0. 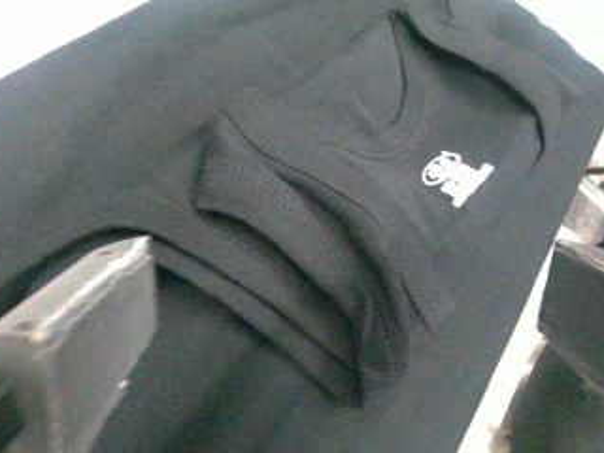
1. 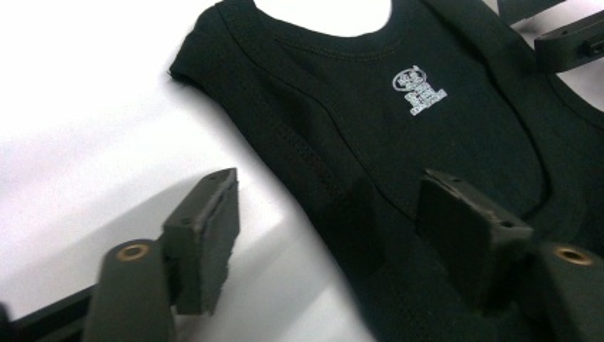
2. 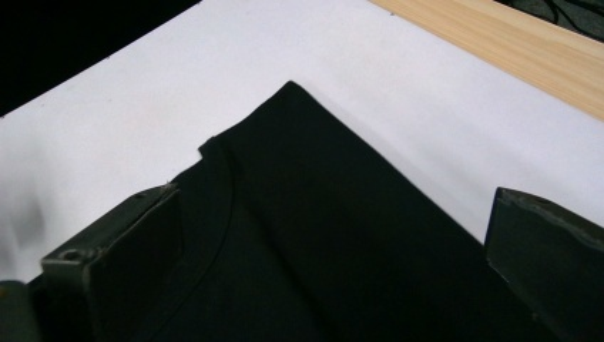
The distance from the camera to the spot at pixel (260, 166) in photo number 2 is 23.4 cm.
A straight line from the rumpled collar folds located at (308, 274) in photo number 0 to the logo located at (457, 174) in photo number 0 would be 9.9 cm long.
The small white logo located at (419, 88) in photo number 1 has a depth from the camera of 15.9 cm.
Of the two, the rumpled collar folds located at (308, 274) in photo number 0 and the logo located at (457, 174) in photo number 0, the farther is the logo.
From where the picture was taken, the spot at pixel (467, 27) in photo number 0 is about 21.8 cm away.
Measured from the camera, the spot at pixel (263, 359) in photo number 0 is 14.3 cm away.
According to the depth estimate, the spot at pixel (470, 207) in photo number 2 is 19.2 cm from the camera.
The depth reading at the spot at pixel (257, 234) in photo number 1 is 10.9 cm.
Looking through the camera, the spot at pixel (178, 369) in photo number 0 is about 13.5 cm away.
